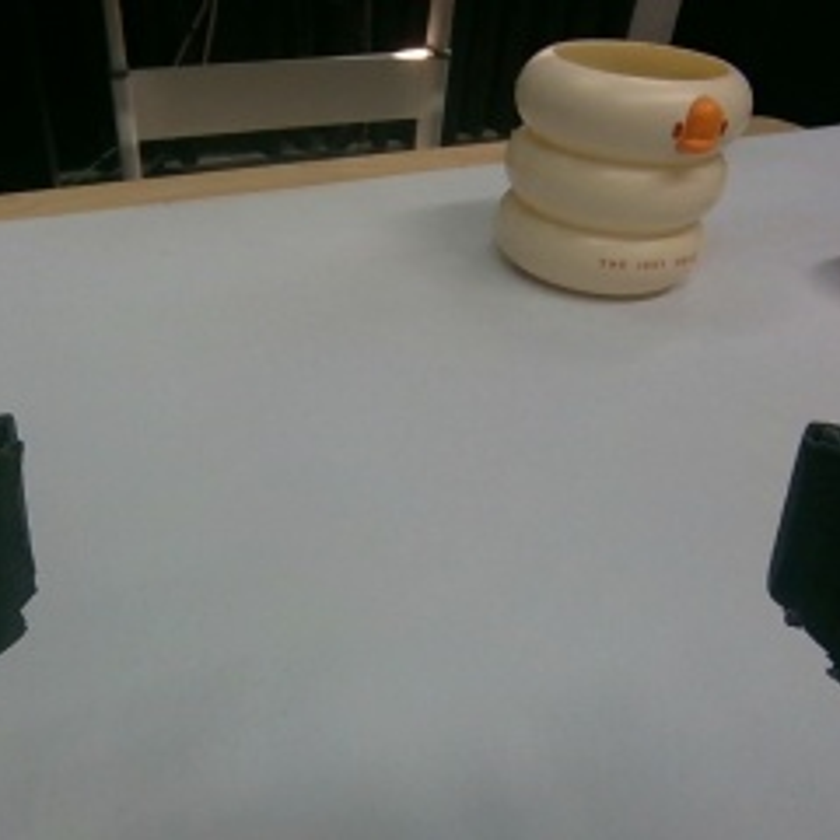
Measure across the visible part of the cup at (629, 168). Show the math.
True size ~ 9.7 cm
Opposite edges: (509, 151), (724, 183)
Size in pixels = sqrt((724 - 509)**2 + (183 - 151)**2) = 217 px
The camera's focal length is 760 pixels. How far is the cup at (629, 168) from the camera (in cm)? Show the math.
Depth = focal length * true size / size in pixels = 760 * 9.7 / 217 = 34.0 cm
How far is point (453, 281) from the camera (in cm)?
37.8
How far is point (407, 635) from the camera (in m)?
0.209
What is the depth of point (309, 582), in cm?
22.3
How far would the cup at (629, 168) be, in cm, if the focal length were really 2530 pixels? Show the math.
Depth = focal length * true size / size in pixels = 2530 * 9.7 / 217 = 113.1 cm
